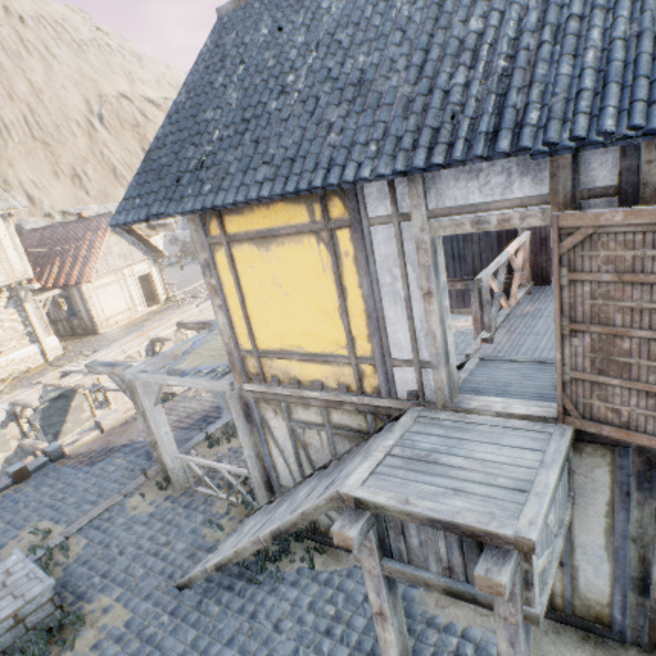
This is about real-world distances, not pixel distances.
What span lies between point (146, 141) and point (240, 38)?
76767 mm

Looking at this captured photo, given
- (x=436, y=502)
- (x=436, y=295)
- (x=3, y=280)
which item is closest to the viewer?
(x=436, y=502)

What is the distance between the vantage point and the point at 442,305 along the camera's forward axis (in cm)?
565

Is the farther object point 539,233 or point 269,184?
point 539,233

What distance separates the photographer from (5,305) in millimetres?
22615

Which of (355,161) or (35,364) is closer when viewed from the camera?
(355,161)

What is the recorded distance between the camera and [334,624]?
6794 millimetres

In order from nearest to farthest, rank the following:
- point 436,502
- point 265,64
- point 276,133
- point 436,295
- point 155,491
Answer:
1. point 436,502
2. point 436,295
3. point 276,133
4. point 265,64
5. point 155,491

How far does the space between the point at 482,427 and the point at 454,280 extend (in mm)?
6483

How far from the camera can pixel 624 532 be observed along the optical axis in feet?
17.2

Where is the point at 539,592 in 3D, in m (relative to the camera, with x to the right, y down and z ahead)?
(1.87, 2.35, 4.18)

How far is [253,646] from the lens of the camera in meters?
6.72

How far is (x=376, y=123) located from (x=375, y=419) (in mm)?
3703

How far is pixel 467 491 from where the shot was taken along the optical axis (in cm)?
447

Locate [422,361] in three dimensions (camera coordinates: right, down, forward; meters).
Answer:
(1.15, 0.43, 5.94)

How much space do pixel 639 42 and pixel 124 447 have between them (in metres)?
13.7

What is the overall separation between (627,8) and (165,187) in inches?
216

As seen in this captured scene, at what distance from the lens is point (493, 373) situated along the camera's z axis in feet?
22.5

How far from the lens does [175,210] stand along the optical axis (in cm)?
644

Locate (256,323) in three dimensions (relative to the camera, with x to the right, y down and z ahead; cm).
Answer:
(-107, -4, 734)

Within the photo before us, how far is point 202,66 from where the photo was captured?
8.43m

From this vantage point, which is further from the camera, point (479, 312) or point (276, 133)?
point (479, 312)

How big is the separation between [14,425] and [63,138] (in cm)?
6836
